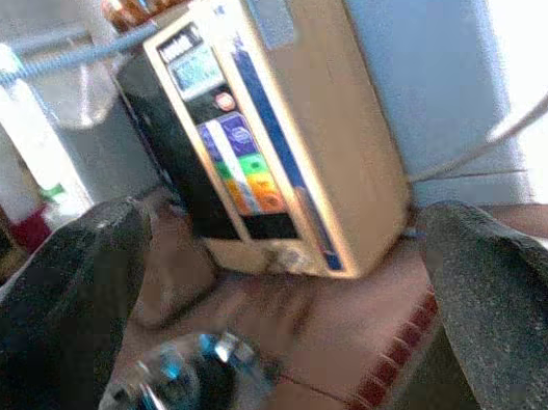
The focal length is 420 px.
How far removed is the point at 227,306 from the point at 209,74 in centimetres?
25.5

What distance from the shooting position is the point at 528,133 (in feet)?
1.245

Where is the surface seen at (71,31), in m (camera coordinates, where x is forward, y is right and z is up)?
(0.462, -0.234, 0.200)

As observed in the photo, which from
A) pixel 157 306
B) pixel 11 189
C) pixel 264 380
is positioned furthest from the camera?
pixel 11 189

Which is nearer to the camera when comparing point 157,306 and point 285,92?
point 285,92

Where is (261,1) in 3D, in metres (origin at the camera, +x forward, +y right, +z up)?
(0.318, -0.010, 0.159)

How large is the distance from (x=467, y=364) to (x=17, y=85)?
0.493 metres

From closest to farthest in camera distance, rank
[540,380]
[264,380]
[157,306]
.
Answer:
[540,380] < [264,380] < [157,306]

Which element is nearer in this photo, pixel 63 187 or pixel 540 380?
pixel 540 380

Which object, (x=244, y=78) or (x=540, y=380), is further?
(x=244, y=78)

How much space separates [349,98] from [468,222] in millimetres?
323

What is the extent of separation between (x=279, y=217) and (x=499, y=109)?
22.7cm

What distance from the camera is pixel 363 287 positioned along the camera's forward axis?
398 millimetres

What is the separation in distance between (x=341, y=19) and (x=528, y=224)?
26.2 cm

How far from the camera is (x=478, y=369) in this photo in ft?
0.251

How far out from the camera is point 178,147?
45.3cm

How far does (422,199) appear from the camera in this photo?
48.3 centimetres

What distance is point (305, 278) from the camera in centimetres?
45.1

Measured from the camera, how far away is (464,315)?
8.1 centimetres

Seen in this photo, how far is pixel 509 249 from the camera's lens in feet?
0.232

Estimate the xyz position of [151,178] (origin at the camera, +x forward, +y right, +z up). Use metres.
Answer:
(0.508, -0.152, 0.034)

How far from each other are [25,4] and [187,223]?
637 millimetres

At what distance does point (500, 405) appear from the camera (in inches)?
2.78
